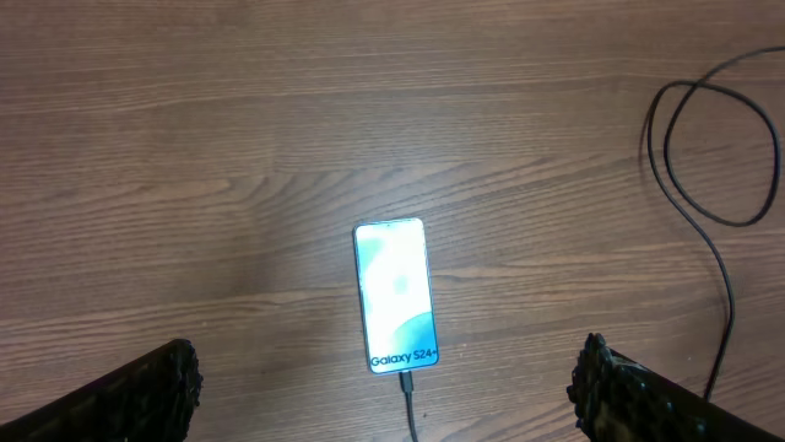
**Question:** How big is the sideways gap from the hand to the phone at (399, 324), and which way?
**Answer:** 0.6 cm right.

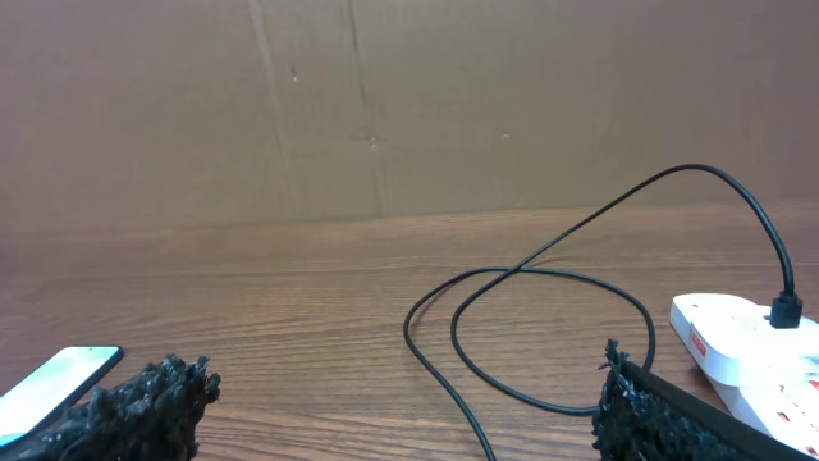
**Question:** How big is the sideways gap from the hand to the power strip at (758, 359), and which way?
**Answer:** 21.9 cm right.

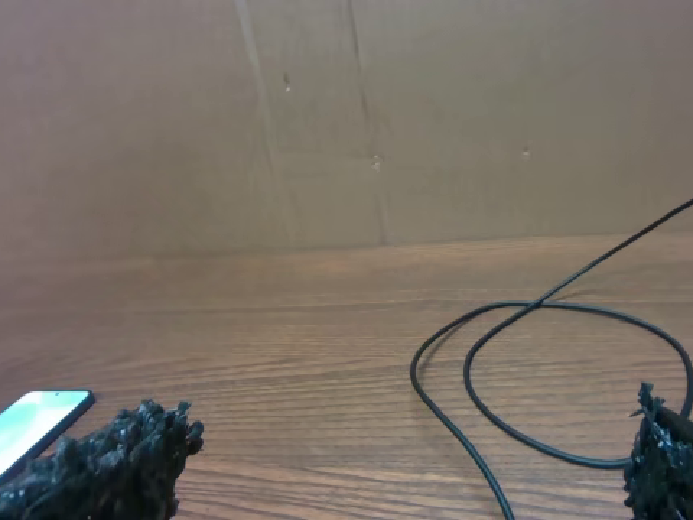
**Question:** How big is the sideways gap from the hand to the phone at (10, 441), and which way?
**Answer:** 32.8 cm left.

